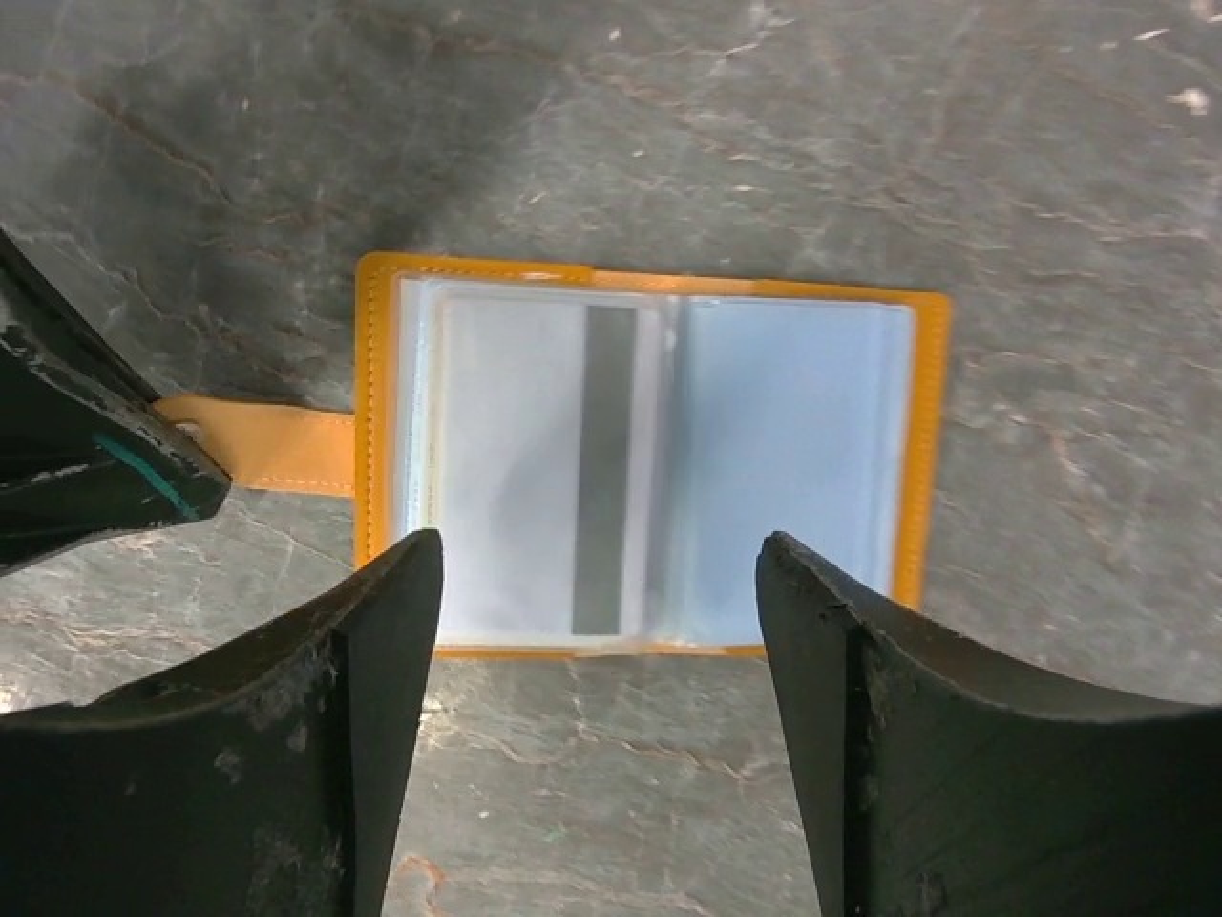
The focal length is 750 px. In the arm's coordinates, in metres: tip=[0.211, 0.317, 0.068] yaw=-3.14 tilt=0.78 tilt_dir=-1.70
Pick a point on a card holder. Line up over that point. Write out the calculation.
Card holder: pixel (650, 469)
Spot straight below the gripper: (573, 506)
Error right in the picture ≈ 0.020 m
Error up in the picture ≈ 0.010 m
Picture right, in the arm's axes = (cos(yaw), sin(yaw)) = (cos(-3.14), sin(-3.14)) = (-1.000, -0.002)
Picture up, in the arm's axes = (-sin(yaw), cos(yaw)) = (0.002, -1.000)
Move = error right · picture right + error up · picture up = 0.020 · (-1.000, -0.002) + 0.010 · (0.002, -1.000) = (-0.020, -0.010) m
New position = tip + move = (0.211, 0.317) + (-0.020, -0.010) = (0.191, 0.307) m
Distance to move = √((-0.020)² + (-0.010)²) = 0.022 m
Lined up before the move (within 0.02 m)? 0.022 ≥ 0.02, so no
